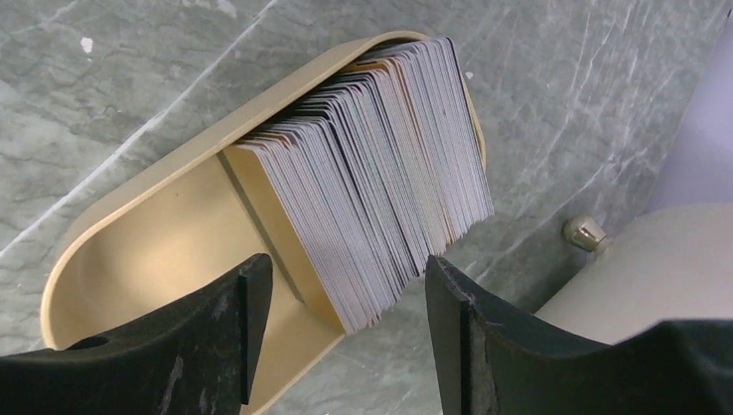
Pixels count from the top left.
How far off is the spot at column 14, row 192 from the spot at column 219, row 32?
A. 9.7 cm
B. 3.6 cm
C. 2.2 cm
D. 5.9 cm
A.
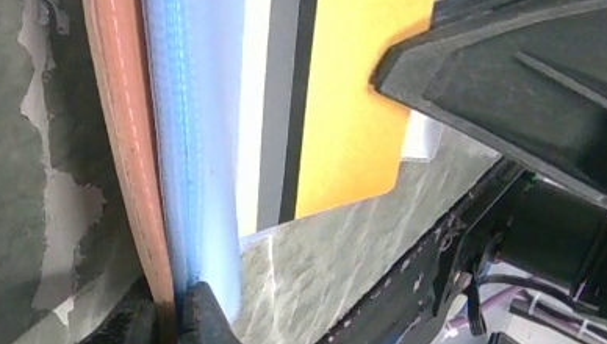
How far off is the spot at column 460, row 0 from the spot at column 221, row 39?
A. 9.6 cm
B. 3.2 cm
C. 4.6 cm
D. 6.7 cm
A.
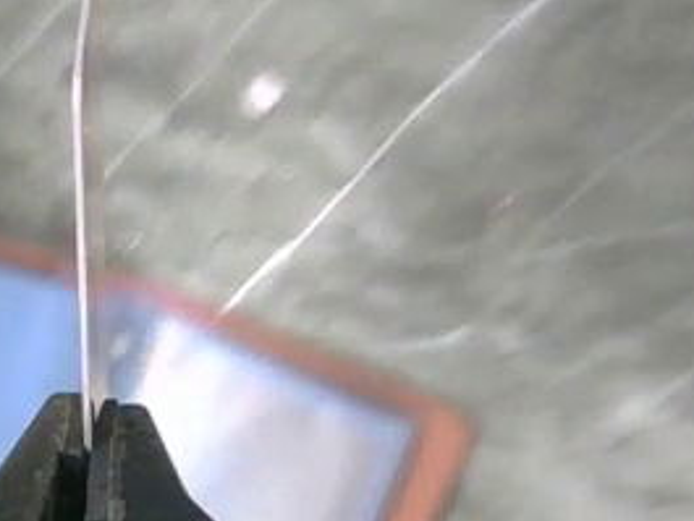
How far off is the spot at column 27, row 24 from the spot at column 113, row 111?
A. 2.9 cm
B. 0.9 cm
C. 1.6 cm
A.
